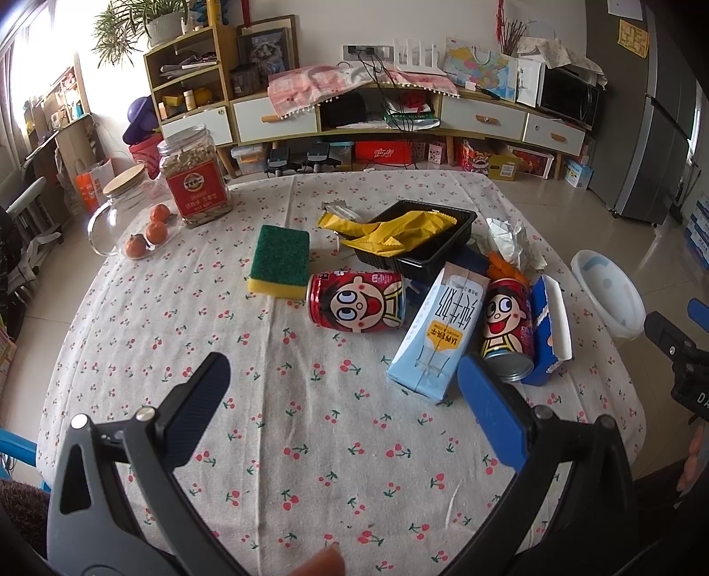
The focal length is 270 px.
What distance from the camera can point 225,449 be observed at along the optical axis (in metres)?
0.18

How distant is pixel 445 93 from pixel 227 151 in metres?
1.04

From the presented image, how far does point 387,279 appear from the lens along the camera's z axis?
24.0 cm

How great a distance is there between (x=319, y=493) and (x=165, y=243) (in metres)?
0.41

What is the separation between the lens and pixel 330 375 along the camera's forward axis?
230 mm

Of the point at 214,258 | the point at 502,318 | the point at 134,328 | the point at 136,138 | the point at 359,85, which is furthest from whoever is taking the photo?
the point at 136,138

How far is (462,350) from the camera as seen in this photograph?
19.2cm

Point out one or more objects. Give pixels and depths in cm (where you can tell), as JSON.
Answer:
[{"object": "cherry-print tablecloth", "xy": [177, 319], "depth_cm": 27.1}, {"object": "pale blue milk carton", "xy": [439, 336], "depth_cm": 20.1}, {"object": "black tray", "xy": [428, 246], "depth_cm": 26.4}, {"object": "glass pitcher", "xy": [118, 212]}, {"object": "red label", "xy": [194, 177], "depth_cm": 34.4}, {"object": "red cartoon can", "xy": [356, 300], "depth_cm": 23.3}]

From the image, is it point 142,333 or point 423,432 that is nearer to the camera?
point 423,432

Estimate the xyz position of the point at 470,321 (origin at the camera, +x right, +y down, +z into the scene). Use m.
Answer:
(0.104, 0.035, 0.204)

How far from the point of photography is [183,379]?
0.723 ft

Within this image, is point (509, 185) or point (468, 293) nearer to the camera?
point (468, 293)

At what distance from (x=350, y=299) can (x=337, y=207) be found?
164mm

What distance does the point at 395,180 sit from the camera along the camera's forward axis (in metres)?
0.46

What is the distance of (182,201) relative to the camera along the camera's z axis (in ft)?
1.19

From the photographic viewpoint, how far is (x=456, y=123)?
103.8 cm

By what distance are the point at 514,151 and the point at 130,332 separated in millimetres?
1664

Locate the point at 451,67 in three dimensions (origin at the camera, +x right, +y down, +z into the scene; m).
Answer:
(0.556, -1.086, 1.002)
